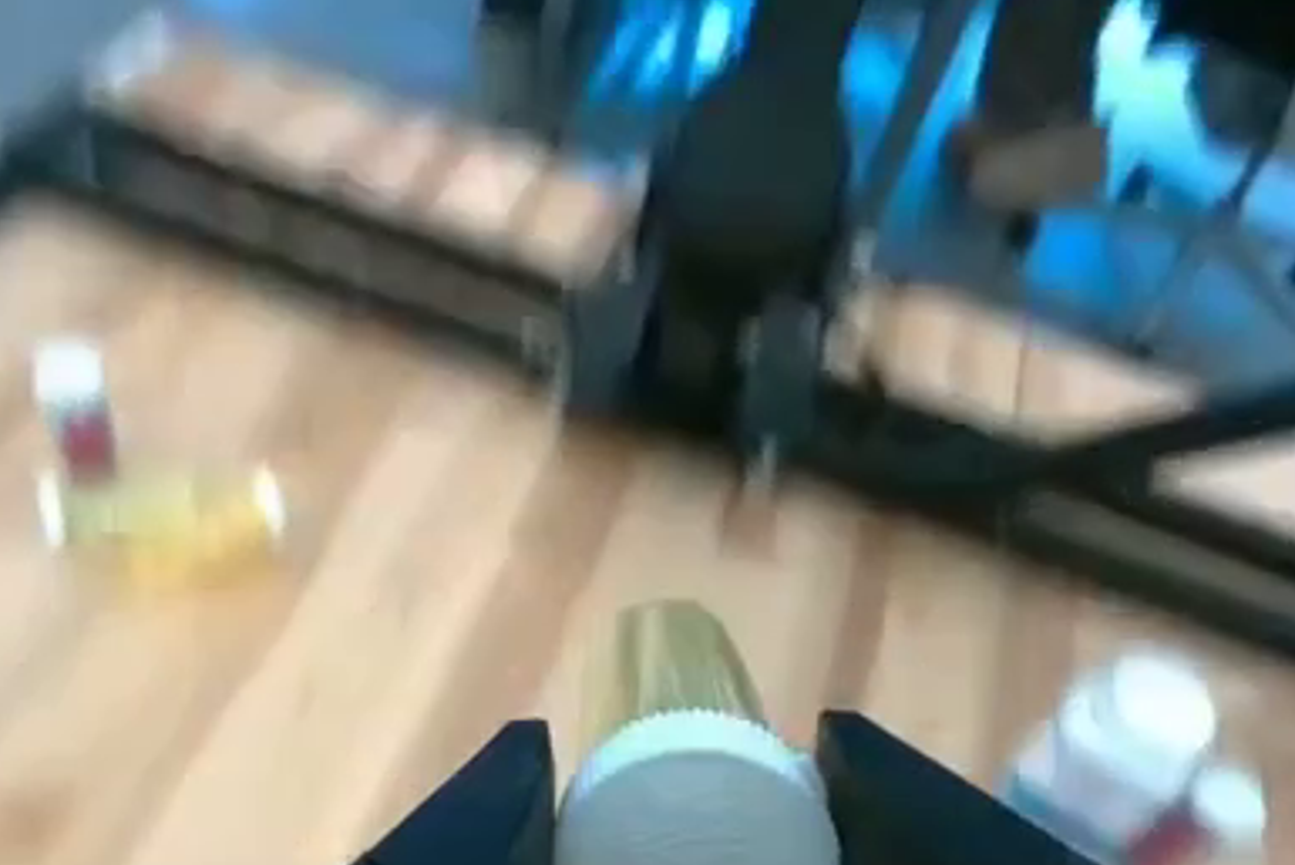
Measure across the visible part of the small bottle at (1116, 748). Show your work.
Physical size ≈ 5.0 cm
Endpoints: (1065, 707), (1178, 798)
Size in the image = √((1178 − 1065)² + (798 − 707)²) = 145 px
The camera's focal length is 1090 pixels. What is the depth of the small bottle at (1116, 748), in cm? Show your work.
Depth = focal length × physical size / size in the image = 1090 × 5.0 / 145 = 37.6 cm
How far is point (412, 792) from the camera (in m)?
0.414
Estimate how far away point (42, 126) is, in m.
0.590
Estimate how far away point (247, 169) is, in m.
0.599
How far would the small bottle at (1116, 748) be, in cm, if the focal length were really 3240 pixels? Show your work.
Depth = focal length × physical size / size in the image = 3240 × 5.0 / 145 = 111.7 cm
